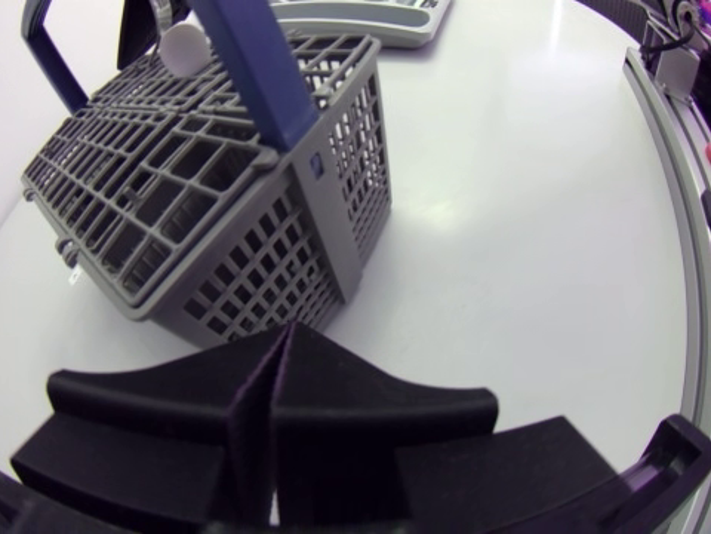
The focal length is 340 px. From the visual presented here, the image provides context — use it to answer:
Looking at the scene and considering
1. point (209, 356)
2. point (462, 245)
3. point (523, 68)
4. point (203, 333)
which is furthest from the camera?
point (523, 68)

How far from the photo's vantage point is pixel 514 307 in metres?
0.18

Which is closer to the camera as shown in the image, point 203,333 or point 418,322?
point 203,333

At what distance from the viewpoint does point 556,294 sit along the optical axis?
181 mm

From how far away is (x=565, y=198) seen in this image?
21.3 cm

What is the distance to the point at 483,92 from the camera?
284mm

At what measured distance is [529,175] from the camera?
0.23 metres

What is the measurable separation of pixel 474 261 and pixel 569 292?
67mm

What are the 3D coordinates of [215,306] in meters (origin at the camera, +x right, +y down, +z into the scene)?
(-0.047, 0.014, 0.106)

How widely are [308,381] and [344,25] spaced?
40.7cm

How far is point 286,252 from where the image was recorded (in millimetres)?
126

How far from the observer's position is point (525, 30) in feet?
1.17

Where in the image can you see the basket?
(221, 195)

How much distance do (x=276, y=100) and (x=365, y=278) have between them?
0.13m

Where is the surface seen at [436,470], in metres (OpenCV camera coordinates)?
(0.011, 0.026, 0.037)

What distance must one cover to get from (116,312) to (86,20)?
0.63m

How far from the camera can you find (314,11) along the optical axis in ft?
1.26

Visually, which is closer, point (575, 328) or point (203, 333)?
point (203, 333)
